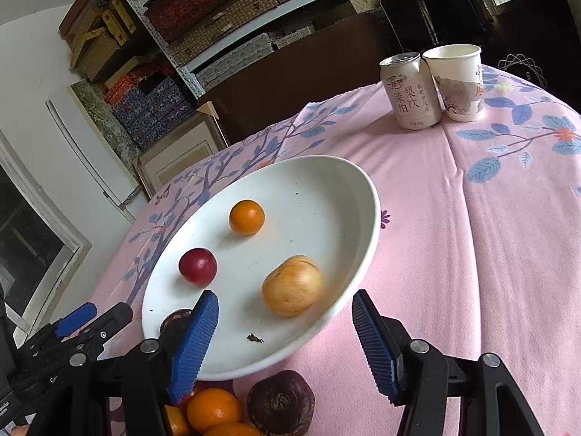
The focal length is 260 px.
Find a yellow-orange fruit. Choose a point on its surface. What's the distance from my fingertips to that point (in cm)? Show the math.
Where the fingertips would meet: at (288, 300), depth ≈ 12.9 cm
Yellow-orange fruit: at (292, 291), depth ≈ 15.9 cm
Ahead = object depth - fingertip depth = 15.9 - 12.9 = 3.0 cm
Right of the fingertips ≈ 0.3 cm
Down from the fingertips ≈ 0.3 cm
Distance = √(ahead² + right² + down²) = √(3.0² + 0.3² + 0.3²) = 3.0 cm
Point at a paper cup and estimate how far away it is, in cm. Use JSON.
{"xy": [460, 82], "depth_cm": 20.4}
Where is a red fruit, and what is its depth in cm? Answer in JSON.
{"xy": [198, 266], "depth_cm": 23.9}
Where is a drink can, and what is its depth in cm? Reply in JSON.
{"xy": [411, 92], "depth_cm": 24.7}
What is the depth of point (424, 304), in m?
0.144
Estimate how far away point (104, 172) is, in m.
1.219
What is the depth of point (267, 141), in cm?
47.1
